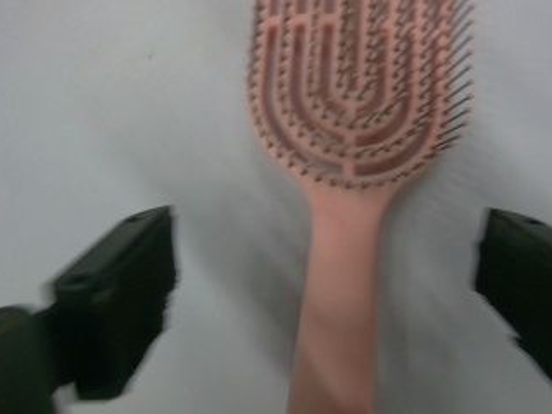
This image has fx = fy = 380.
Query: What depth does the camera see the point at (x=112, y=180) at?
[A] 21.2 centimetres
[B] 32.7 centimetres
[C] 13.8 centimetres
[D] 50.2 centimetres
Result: C
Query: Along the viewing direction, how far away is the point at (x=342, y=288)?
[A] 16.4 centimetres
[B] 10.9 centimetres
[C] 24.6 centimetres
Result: B
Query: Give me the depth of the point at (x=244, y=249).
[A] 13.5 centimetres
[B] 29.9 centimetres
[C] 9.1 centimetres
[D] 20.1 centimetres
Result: A
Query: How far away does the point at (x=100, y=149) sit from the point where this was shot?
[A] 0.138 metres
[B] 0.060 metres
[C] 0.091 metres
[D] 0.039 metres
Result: A
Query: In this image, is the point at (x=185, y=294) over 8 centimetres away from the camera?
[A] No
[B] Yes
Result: B
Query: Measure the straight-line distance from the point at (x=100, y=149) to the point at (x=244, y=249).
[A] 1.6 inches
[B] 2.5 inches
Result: B
